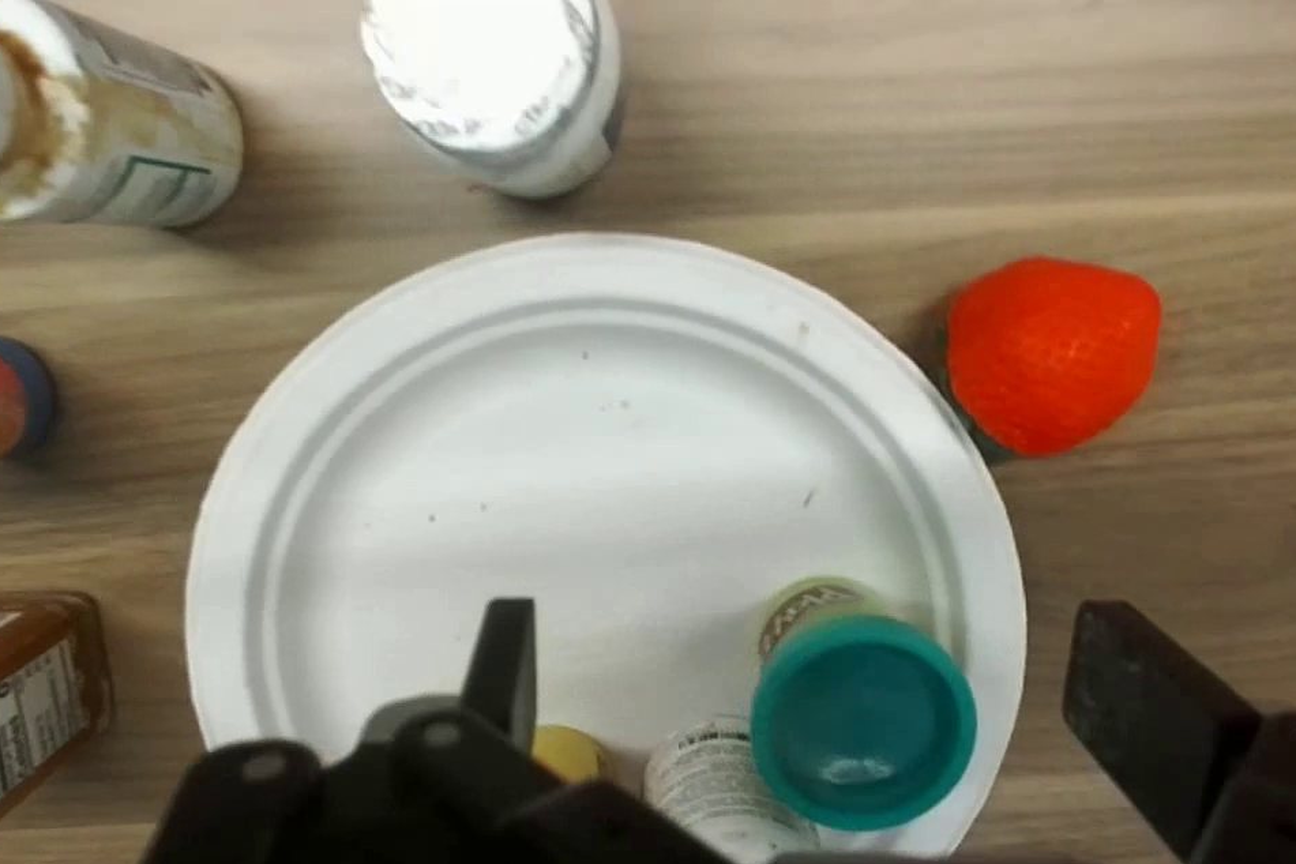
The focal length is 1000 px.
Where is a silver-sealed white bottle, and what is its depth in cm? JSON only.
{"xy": [495, 70], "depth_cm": 16.8}
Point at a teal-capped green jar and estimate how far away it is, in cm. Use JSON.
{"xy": [864, 706], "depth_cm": 23.1}
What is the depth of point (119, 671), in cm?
28.9
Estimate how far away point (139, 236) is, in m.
0.26
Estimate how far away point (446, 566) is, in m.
0.28
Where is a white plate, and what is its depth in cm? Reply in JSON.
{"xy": [597, 427], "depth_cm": 26.5}
